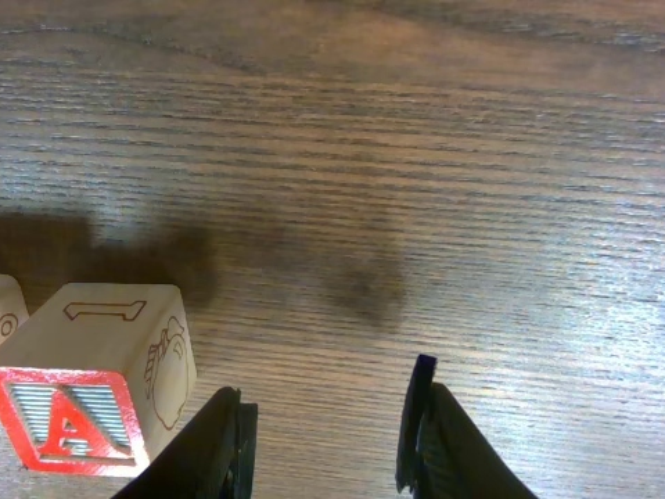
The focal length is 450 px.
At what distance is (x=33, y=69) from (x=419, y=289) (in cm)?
9.2

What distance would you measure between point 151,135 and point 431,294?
6.9 cm

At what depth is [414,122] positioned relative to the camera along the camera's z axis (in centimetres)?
8.6

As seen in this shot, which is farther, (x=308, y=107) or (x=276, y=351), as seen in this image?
(x=276, y=351)

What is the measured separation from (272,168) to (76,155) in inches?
1.65

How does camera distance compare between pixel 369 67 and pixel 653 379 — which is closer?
pixel 369 67

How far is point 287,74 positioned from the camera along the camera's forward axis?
0.083m

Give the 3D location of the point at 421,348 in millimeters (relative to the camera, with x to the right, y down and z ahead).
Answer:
(21, 24, 111)

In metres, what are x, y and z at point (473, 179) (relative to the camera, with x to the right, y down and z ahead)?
(0.028, -0.014, 0.091)

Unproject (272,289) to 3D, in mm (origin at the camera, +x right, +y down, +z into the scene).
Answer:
(-14, 9, 104)

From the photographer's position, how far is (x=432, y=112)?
8.5cm

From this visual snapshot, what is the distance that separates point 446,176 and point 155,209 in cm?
6.2

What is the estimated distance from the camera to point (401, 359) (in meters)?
0.113

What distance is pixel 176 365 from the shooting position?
102 mm

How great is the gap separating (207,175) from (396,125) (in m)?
0.040

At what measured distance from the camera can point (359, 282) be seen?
103 millimetres

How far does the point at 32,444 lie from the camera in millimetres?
89

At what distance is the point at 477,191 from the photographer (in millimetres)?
92

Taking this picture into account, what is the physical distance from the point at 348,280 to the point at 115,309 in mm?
52

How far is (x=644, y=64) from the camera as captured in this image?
80 mm

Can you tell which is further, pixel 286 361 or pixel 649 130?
pixel 286 361
